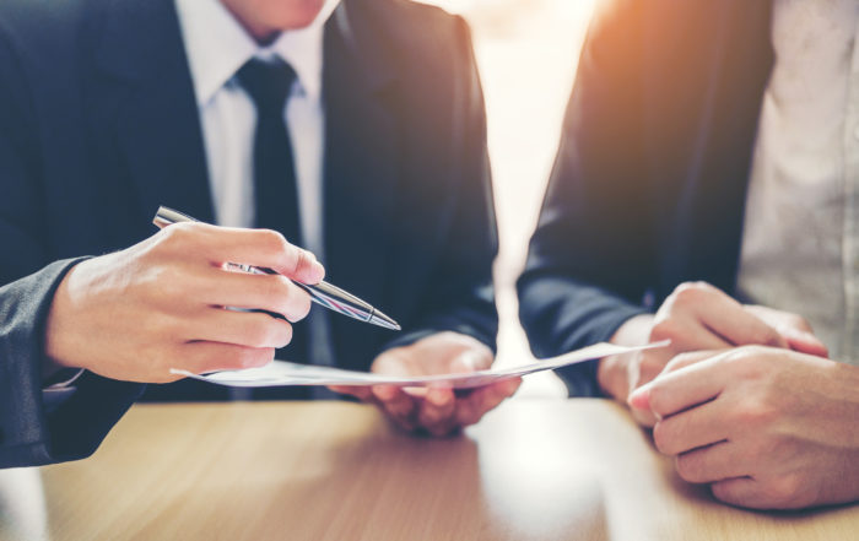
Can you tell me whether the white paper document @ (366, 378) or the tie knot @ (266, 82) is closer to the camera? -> the white paper document
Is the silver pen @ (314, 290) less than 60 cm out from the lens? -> yep
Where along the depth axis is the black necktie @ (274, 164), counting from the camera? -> 63.1 cm
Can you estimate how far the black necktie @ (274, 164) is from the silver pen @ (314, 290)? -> 24.7 cm
